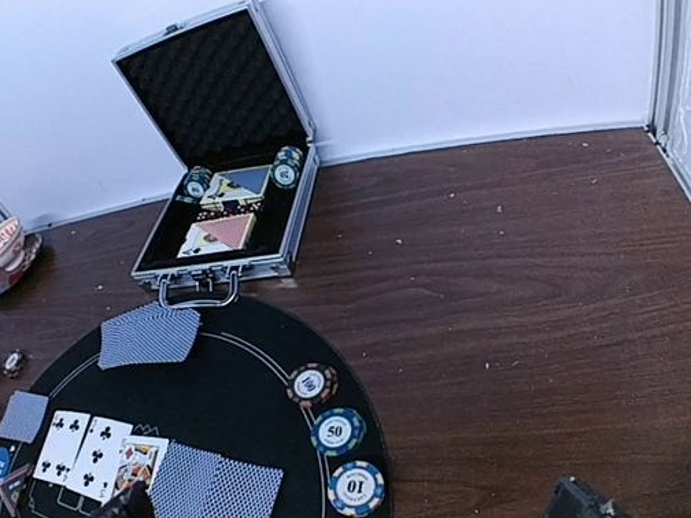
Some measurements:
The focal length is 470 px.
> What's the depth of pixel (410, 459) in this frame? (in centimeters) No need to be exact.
About 32 centimeters from the camera.
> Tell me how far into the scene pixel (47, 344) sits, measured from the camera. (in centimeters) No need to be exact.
Roughly 53 centimeters from the viewpoint.
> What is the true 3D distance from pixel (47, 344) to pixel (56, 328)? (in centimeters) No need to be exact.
Best guess: 3 centimeters.
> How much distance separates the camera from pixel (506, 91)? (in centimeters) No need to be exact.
The depth is 52 centimeters.
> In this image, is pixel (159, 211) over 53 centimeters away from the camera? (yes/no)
Yes.
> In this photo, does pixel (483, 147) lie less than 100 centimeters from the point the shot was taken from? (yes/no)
Yes.
